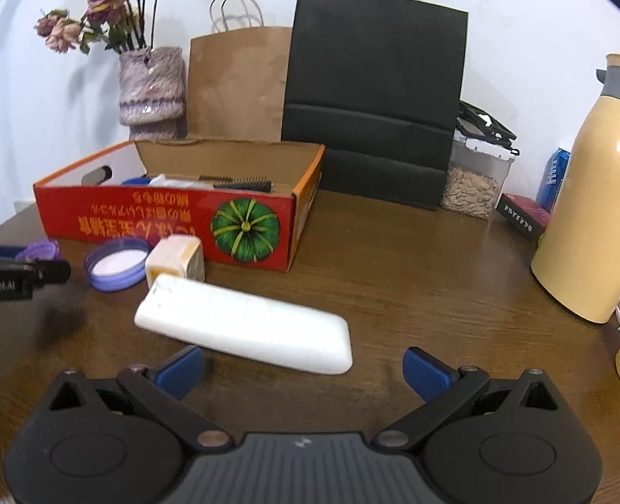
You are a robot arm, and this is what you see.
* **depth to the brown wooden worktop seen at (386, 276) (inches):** 10.8
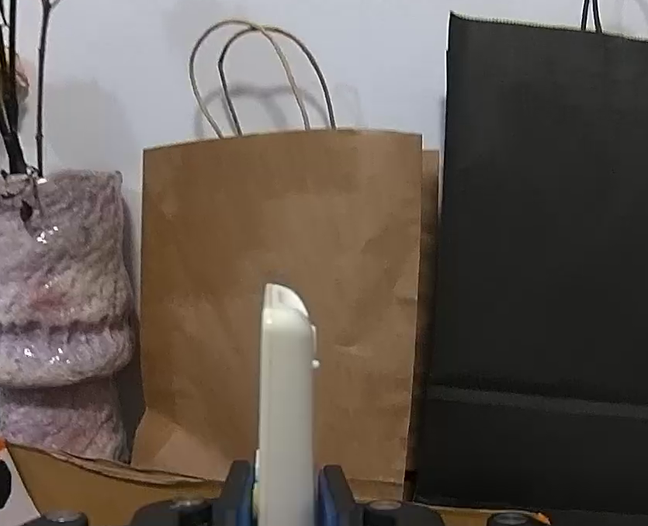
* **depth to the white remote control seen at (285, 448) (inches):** 4.4
